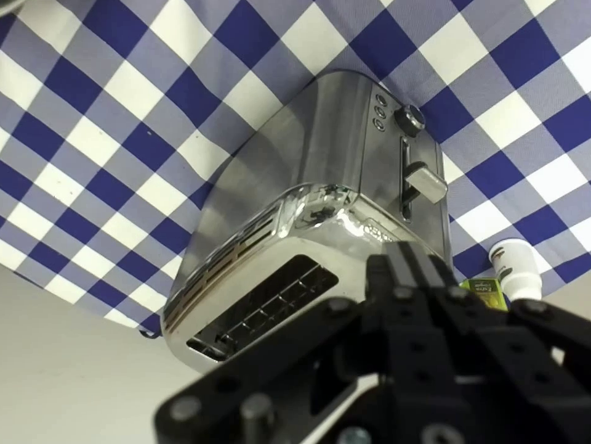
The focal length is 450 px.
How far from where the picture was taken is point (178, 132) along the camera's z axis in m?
0.45

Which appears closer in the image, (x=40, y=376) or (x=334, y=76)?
(x=334, y=76)

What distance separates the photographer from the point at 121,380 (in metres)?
0.71

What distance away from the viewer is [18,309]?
814mm

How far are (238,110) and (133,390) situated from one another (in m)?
0.50

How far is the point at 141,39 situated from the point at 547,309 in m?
0.39

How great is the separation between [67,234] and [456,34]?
0.48m

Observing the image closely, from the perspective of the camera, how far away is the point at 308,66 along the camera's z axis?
15.48 inches

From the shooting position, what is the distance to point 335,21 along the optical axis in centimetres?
36.8

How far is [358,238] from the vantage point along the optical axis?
277 millimetres

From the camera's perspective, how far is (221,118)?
434mm

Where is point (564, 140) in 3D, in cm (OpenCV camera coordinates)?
(24.6, -7.4, 40.2)

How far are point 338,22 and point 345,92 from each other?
6.8 centimetres

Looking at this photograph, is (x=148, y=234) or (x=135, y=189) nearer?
(x=135, y=189)

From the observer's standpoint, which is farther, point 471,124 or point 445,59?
point 471,124

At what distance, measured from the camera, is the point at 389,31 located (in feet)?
1.20

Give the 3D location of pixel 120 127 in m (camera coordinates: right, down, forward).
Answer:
(-0.172, -0.094, 0.457)

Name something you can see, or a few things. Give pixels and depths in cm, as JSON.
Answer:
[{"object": "white bottle", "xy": [516, 267], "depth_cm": 45.8}, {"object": "lever", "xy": [427, 184], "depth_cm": 30.9}, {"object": "round knob", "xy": [410, 119], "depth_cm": 35.3}]
